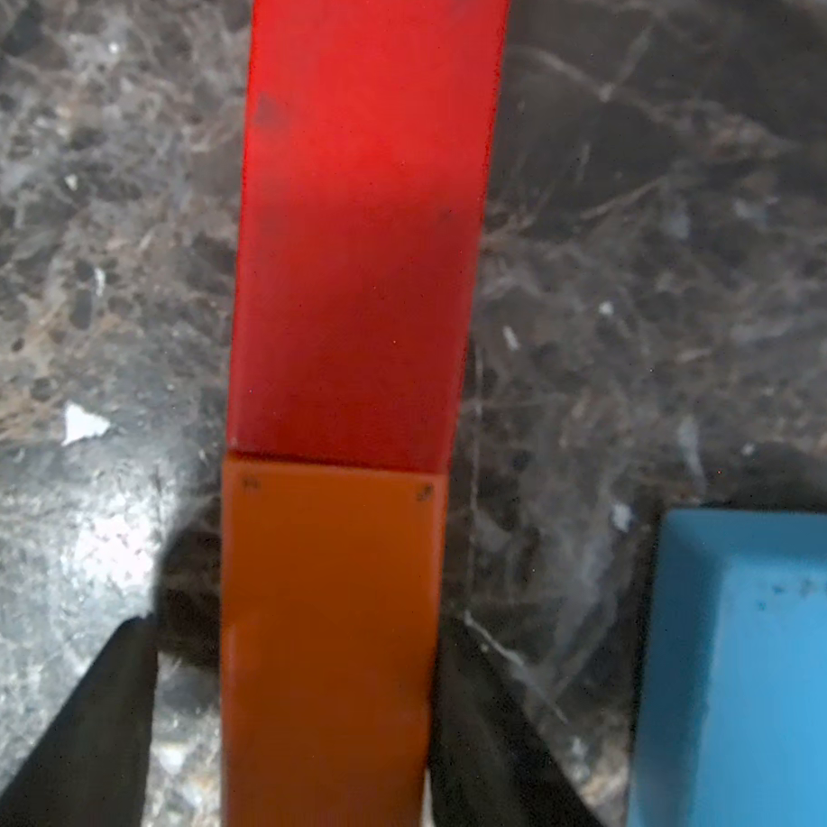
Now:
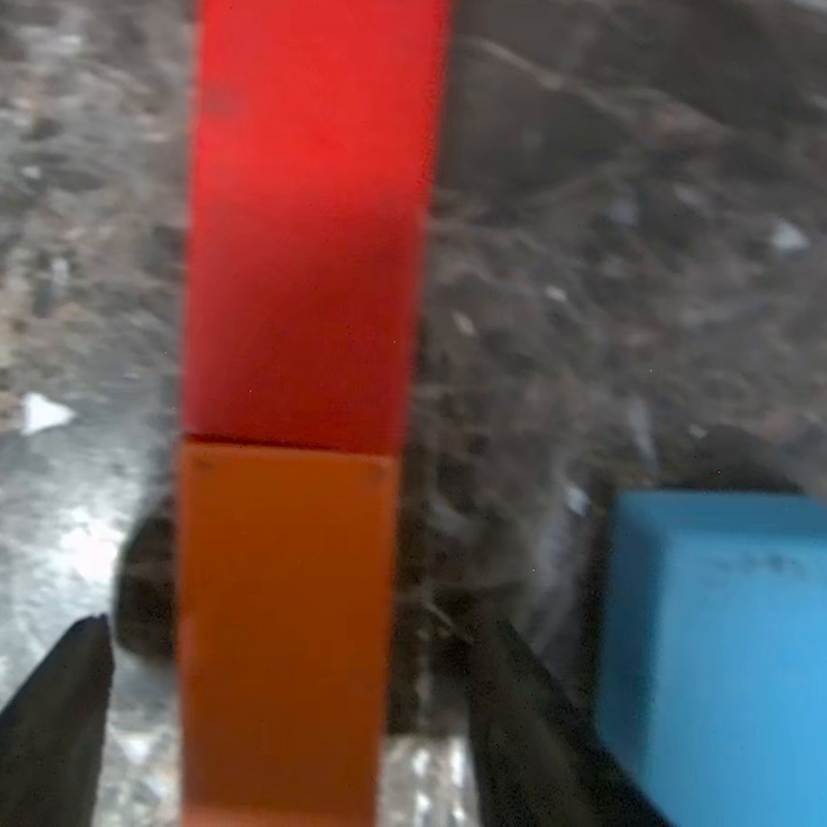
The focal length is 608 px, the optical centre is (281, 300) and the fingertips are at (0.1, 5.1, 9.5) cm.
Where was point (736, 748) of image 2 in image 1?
[786, 772]
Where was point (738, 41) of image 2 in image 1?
[798, 52]
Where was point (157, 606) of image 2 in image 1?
[194, 618]
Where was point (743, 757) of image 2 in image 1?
[794, 781]
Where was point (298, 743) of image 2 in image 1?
[342, 757]
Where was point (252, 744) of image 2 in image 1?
[293, 756]
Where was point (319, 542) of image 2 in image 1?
[369, 560]
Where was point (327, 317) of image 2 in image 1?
[381, 332]
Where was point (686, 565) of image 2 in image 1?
[740, 587]
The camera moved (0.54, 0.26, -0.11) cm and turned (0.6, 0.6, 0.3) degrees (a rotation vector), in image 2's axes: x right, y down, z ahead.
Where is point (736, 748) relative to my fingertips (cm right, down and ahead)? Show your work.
Same point in image 1: (786, 772)
Lens distortion: small
With the camera's turn undone = (786, 772) rotated by (-0.6, -0.6, -0.3) degrees = (782, 775)
Shift in x = 782 - 736 = 46 px
Pixels from centre = 782 - 281 = 501 px
Depth = (focal length · move right - pixels from centre · move ahead) / shift = (608 · 0.54 - 501 · (-0.11)) / 46 = (328.32 - (-55.11)) / 46 = 383.43 / 46 = 8.3 cm
Right of the camera ≈ 6.3 cm
Down from the camera ≈ 5.7 cm
From the fingertips = (right, down, depth) - fingertips = (6.3, 5.7, 8.3) - (0.1, 5.1, 9.5) = (6.2, 0.6, -1.2) cm
Would the fingertips close on that exact spot? no
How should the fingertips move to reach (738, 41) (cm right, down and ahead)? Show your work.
Same point in image 1: (798, 52)
Lens distortion: small
With the camera's turn undone = (798, 52) rotated by (-0.6, -0.6, -0.3) degrees = (784, 59)
Shift in x = 784 - 738 = 46 px
Pixels from centre = 784 - 281 = 503 px
Depth = (focal length · move right - pixels from centre · move ahead) / shift = (608 · 0.54 - 503 · (-0.11)) / 46 = (328.32 - (-55.33)) / 46 = 383.65 / 46 = 8.3 cm
Right of the camera ≈ 6.3 cm
Down from the camera ≈ -3.3 cm
From the fingertips = (right, down, depth) - fingertips = (6.3, -3.3, 8.3) - (0.1, 5.1, 9.5) = (6.2, -8.4, -1.2) cm
Would the fingertips close on that exact spot? no
